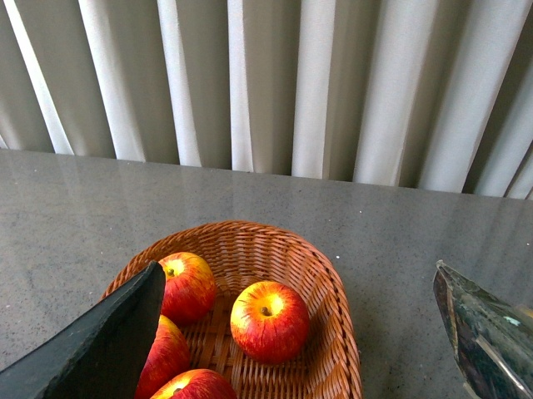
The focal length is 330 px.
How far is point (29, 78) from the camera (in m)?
0.717
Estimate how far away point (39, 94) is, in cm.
69.6
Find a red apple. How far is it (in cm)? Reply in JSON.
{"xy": [269, 322], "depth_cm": 28.2}
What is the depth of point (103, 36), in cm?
58.9
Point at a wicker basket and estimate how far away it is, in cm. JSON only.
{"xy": [245, 253], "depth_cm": 41.9}
